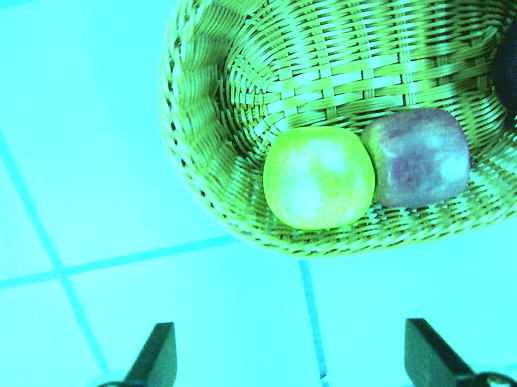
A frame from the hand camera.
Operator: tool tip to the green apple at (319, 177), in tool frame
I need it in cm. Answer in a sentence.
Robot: Reaching the green apple at (319, 177) means the fingers travel 2.7 cm to the right, 5.8 cm up and 9.8 cm forward.
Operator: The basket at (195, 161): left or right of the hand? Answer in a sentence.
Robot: Relative to my fingers, the basket at (195, 161) is on my left.
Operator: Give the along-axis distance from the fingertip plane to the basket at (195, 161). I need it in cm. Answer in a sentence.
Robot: The approach depth from the fingertips to the basket at (195, 161) is about 11.7 cm.
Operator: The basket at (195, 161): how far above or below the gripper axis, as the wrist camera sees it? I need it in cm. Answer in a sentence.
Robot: On the wrist cam picture, the basket at (195, 161) is away from where the fingers aim, vertically, by 6.9 cm up.
